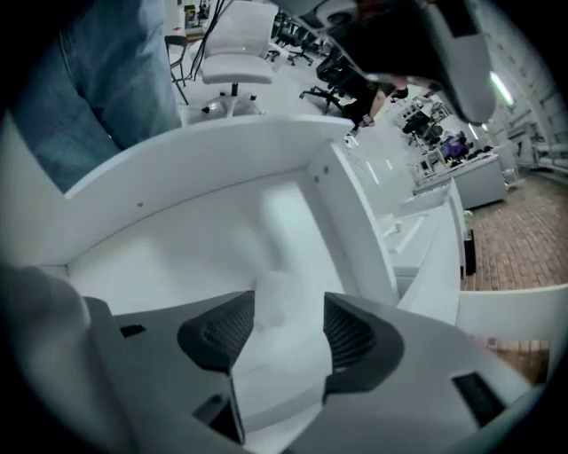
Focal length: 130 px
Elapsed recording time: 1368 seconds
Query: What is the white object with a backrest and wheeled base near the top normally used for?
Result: Sitting on
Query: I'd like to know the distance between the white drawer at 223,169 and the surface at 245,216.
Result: 7.3 cm.
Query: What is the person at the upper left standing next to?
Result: The person is standing next to the open white drawer.
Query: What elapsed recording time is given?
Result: The elapsed recording time is 1368 seconds.
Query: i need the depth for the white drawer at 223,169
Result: 15.4 cm.
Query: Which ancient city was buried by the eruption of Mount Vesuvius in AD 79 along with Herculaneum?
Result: Pompeii
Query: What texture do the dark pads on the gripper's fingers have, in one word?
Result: Ridged
